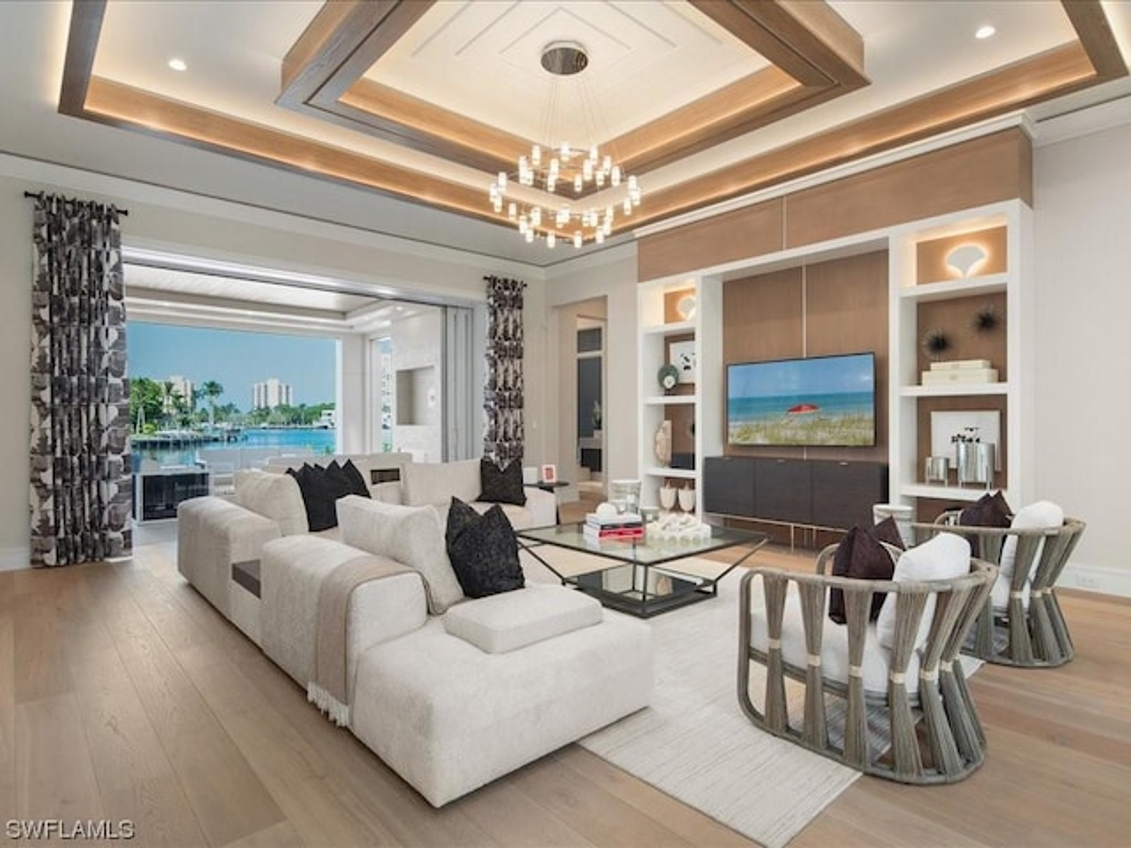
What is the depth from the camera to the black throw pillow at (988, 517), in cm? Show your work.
Opposite edges: (966, 538), (1012, 513)
Physical size across the view: about 28.6 cm
Size in pixels = sqrt((1012 - 966)^2 + (538 - 513)^2) = 52 px
Focal length: about 640 px
Depth = focal length * physical size / size in pixels = 640 * 28.6 / 52 = 352.0 cm
